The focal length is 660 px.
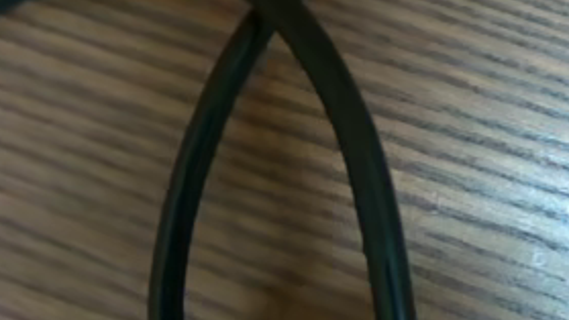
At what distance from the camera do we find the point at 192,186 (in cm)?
11.5

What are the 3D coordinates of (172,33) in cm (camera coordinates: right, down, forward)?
(-1.8, -2.1, 11.8)

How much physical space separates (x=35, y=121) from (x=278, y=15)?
0.047m

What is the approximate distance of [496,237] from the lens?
0.356ft

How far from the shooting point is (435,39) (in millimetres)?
110

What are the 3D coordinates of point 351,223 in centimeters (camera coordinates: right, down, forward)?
(1.2, 1.1, 11.3)

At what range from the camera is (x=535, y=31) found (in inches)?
4.20

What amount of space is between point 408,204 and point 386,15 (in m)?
0.032

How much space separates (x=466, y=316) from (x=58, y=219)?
0.073 m

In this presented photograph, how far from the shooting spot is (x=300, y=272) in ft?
0.376

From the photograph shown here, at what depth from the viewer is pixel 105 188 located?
0.396ft

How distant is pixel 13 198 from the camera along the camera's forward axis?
0.124 metres

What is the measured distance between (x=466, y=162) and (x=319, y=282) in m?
0.033

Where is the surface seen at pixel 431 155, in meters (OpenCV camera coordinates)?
(0.025, -0.001, 0.110)

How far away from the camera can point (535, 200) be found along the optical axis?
10.7 cm

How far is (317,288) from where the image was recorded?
0.374 ft

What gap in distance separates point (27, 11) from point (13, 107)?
16 mm
